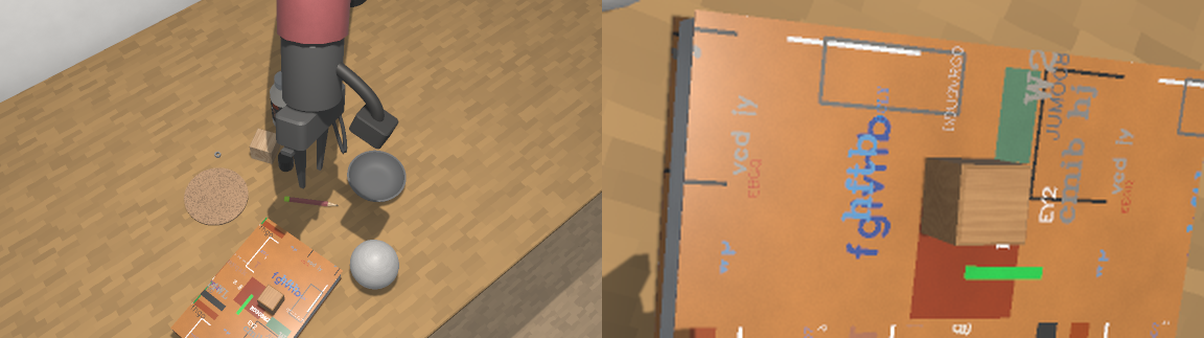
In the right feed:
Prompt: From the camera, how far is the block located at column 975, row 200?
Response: about 0.275 metres

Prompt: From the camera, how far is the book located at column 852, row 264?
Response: about 0.288 metres

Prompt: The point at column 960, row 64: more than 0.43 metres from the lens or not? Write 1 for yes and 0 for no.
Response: 0

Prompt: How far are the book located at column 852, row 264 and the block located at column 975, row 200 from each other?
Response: about 0.047 metres

